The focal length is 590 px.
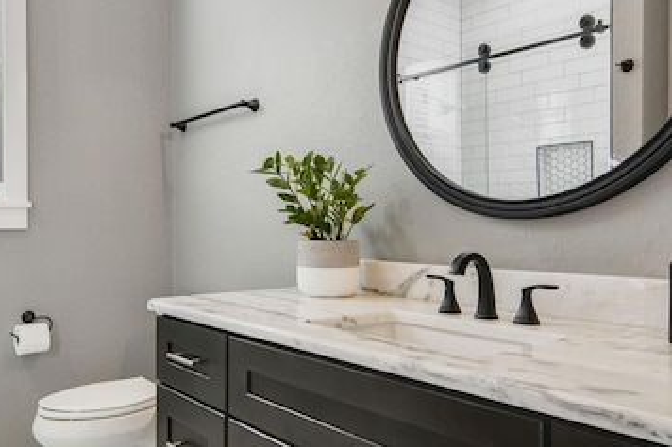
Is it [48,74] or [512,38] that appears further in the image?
[48,74]

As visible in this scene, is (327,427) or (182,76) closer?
(327,427)

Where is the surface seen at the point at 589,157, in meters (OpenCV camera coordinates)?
(0.56, -0.15, 1.37)

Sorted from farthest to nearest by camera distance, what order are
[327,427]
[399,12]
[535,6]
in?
[399,12]
[535,6]
[327,427]

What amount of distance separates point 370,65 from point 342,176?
36cm

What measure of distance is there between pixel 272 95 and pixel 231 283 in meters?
0.78

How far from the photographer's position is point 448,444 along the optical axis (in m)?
0.89

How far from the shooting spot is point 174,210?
2763 millimetres

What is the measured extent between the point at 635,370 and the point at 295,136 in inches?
57.1

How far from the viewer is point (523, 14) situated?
1.48 meters

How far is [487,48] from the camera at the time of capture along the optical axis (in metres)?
1.56

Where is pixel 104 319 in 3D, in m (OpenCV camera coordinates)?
(-1.05, 0.43, 2.55)

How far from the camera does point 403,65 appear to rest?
1.74 metres

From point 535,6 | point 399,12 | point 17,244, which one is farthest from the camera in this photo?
point 17,244

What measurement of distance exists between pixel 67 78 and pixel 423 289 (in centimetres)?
180

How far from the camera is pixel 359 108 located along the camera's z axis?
6.22 ft

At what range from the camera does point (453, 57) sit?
5.36ft

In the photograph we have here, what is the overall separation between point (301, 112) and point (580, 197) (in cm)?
105

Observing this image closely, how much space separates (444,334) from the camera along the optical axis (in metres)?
1.41

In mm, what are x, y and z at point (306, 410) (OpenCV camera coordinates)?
(-61, 362, 1138)

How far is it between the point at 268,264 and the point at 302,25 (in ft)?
2.91

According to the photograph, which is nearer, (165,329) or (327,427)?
(327,427)

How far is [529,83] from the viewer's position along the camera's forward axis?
1.48m
